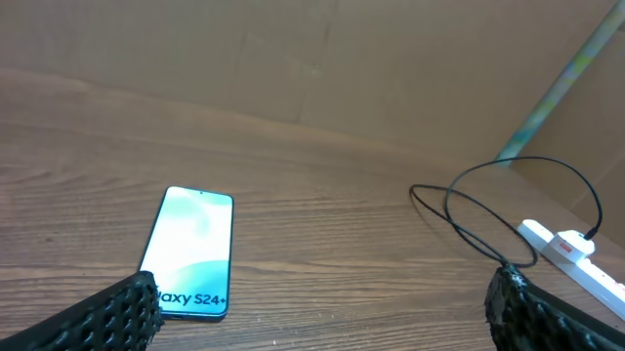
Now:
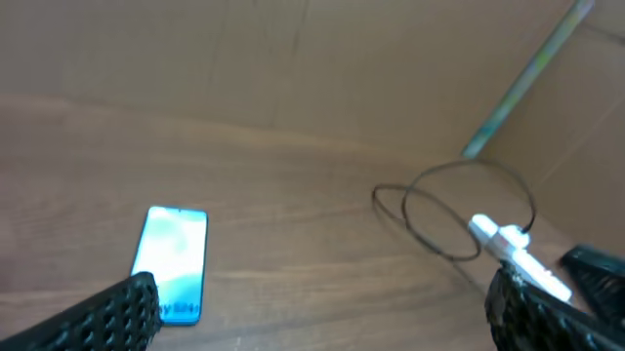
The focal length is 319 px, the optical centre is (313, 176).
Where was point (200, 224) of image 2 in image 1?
[225, 208]
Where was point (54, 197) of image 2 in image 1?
[62, 169]
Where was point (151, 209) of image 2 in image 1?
[170, 188]
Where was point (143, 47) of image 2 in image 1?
[167, 26]
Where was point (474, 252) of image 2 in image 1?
[530, 258]
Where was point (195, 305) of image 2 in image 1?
[221, 297]
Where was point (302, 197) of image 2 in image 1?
[334, 190]
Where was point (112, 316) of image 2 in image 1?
on the gripper
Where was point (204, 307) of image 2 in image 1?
[232, 300]
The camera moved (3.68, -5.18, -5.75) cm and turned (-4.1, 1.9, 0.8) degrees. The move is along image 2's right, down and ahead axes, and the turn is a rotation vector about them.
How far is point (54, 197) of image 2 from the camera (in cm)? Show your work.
In image 1: (62, 169)
Lens distortion: small
Corrected for the turn = (62, 169) rotated by (4.1, -1.9, -0.8) degrees = (43, 149)
Parallax in y = 149 - 197 = -48 px
Pixels from centre = 149 - 176 = -27 px
Depth = (focal length * move down - pixels from centre * move ahead) / parallax = (319 * (-5.18) - (-27) * (-5.75)) / (-48) = (-1652.42 - 155.25) / (-48) = -1807.67 / (-48) = 37.7 cm
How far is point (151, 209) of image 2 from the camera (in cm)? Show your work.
In image 1: (170, 188)
Lens distortion: small
Corrected for the turn = (170, 188) rotated by (4.1, -1.9, -0.8) degrees = (157, 167)
Parallax in y = 167 - 209 = -42 px
Pixels from centre = 167 - 176 = -9 px
Depth = (focal length * move down - pixels from centre * move ahead) / parallax = (319 * (-5.18) - (-9) * (-5.75)) / (-42) = (-1652.42 - 51.75) / (-42) = -1704.17 / (-42) = 40.6 cm
